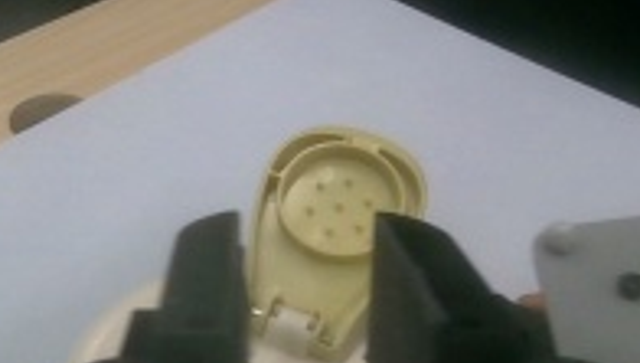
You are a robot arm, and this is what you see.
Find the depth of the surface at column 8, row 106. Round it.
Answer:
Roughly 0.40 m.
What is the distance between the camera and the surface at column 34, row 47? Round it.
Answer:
Roughly 0.44 m.
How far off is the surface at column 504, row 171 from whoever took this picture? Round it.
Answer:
Roughly 0.40 m.
